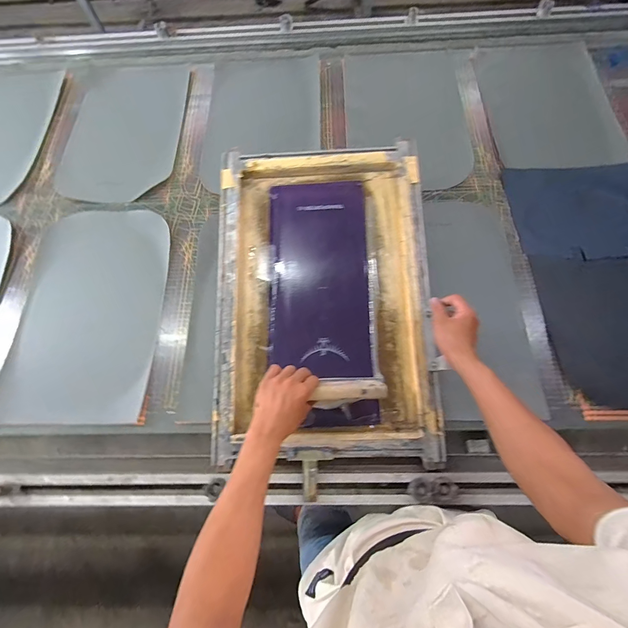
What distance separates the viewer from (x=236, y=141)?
90.3cm

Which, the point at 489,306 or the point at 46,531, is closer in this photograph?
the point at 489,306

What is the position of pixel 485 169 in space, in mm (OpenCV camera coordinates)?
(435, -367, 831)

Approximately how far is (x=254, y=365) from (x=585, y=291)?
78.1 cm

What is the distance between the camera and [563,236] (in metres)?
0.78

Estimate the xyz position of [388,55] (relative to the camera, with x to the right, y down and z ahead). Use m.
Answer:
(0.230, -0.797, 1.009)

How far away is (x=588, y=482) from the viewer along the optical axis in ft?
1.25

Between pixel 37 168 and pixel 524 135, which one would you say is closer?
pixel 37 168

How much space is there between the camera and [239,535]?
377 millimetres

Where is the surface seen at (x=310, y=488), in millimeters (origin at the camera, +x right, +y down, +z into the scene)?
(-6, 302, 566)

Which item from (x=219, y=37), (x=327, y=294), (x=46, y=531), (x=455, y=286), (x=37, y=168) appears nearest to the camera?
(x=327, y=294)

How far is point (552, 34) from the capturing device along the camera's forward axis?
3.038ft

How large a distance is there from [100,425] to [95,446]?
0.126ft

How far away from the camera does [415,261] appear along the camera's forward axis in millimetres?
657

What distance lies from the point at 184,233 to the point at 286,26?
2.377 ft

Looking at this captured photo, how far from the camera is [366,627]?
270mm

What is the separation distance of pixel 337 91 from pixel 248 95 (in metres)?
0.26

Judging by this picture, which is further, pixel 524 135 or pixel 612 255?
pixel 524 135

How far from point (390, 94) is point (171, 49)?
699 mm

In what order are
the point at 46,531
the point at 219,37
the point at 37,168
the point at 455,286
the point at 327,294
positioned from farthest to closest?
1. the point at 46,531
2. the point at 219,37
3. the point at 37,168
4. the point at 455,286
5. the point at 327,294

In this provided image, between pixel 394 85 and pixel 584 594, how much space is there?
124.5cm

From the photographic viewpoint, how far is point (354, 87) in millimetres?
1120

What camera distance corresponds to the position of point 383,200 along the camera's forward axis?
71.0cm
